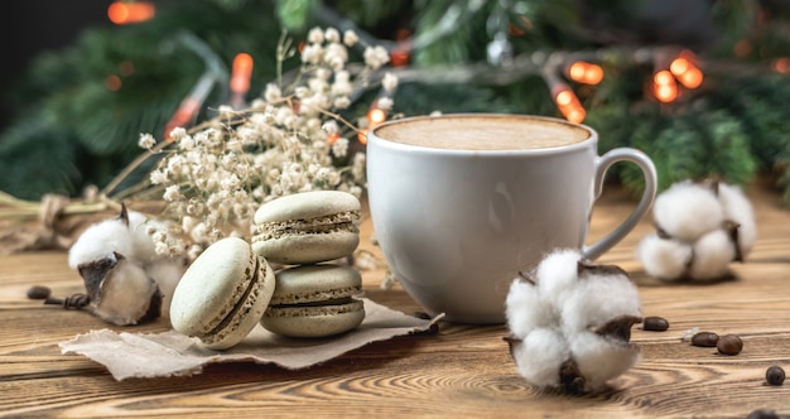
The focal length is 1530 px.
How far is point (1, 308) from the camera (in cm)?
67.6
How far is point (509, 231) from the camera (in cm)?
60.8
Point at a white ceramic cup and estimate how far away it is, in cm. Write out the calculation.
Position in the image: (485, 202)
Endpoints: (374, 227), (654, 167)
Apparent span = √((654 − 374)² + (227 − 167)²) = 286 px
Physical span ≈ 11.5 cm
Depth = focal length × physical span ÷ apparent span = 1530 × 11.5 ÷ 286 = 61.5 cm
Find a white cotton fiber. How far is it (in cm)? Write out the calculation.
Position in the image: (572, 321)
Endpoints: (530, 383), (611, 265)
Apparent span = √((611 − 530)² + (383 − 265)²) = 143 px
Physical span ≈ 5.2 cm
Depth = focal length × physical span ÷ apparent span = 1530 × 5.2 ÷ 143 = 55.6 cm
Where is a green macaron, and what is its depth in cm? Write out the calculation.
Position in the image: (307, 227)
Endpoints: (253, 237), (360, 217)
Apparent span = √((360 − 253)² + (237 − 217)²) = 109 px
Physical span ≈ 4.3 cm
Depth = focal length × physical span ÷ apparent span = 1530 × 4.3 ÷ 109 = 60.4 cm
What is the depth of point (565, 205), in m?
0.614
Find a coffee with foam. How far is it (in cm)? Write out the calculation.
Position in the image: (485, 133)
Endpoints: (376, 133), (588, 133)
Apparent span = 588 − 376 = 212 px
Physical span ≈ 8.9 cm
Depth = focal length × physical span ÷ apparent span = 1530 × 8.9 ÷ 212 = 64.2 cm
